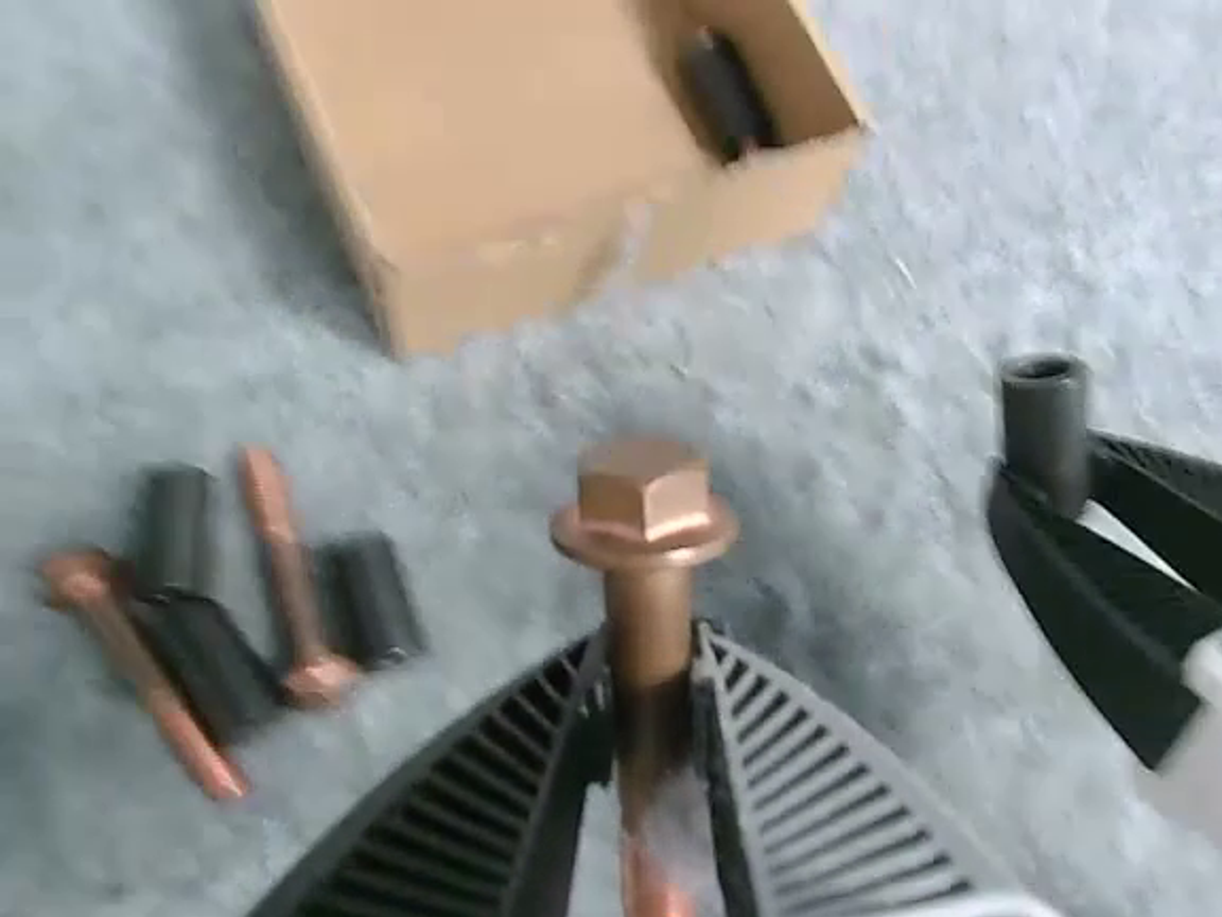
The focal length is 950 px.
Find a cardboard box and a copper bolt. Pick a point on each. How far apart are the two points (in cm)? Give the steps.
Cardboard box: pixel (512, 158), depth ~ 31.6 cm
Copper bolt: pixel (77, 578), depth ~ 24.1 cm
Gap in the image plane ~ 16.4 cm
Depth gap = 31.6 - 24.1 = 7.5 cm
Distance = sqrt(gap in the image plane**2 + depth gap**2) = sqrt(16.4**2 + 7.5**2) = 18.0 cm
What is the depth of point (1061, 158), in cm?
35.9
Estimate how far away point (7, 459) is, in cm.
25.9
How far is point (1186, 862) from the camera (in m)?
0.28
